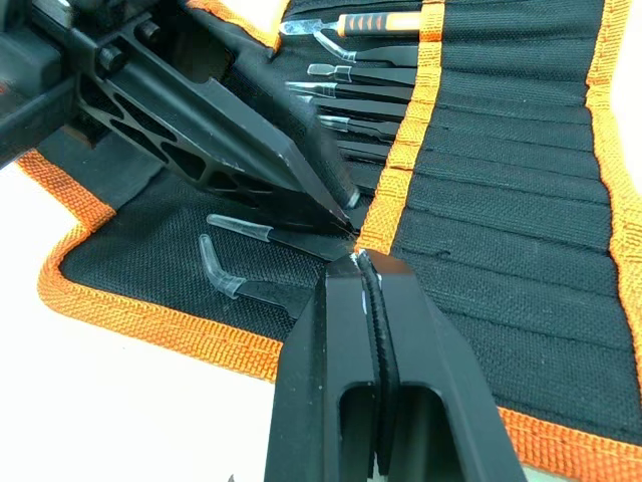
[request] So which is further, the spot at pixel (130, 38) or the spot at pixel (306, 150)?
[reply] spot at pixel (306, 150)
[request] Need depth of the spot at pixel (453, 115) from the camera. Answer in m. Round it.
[reply] 0.15
[request] Depth of the spot at pixel (80, 298) from the viewer in m? Round it.
[reply] 0.11
[request] How far off is the spot at pixel (153, 359) from whoever took this picture in m? Round it.
[reply] 0.10
